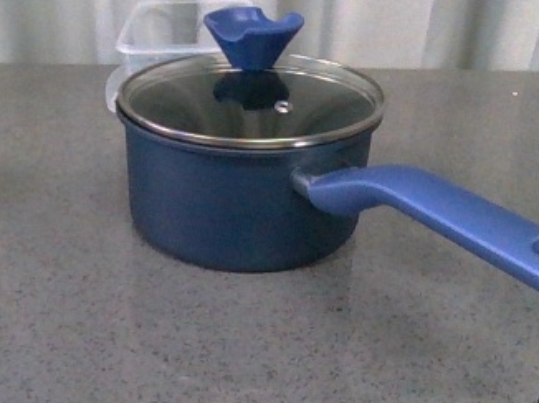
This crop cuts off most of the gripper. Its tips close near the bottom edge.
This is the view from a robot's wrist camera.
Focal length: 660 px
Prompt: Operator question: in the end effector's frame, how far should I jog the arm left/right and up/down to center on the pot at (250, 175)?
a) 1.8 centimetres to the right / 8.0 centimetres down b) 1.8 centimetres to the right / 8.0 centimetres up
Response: a) 1.8 centimetres to the right / 8.0 centimetres down

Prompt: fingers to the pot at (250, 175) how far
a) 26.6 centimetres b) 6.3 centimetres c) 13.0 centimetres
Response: a) 26.6 centimetres

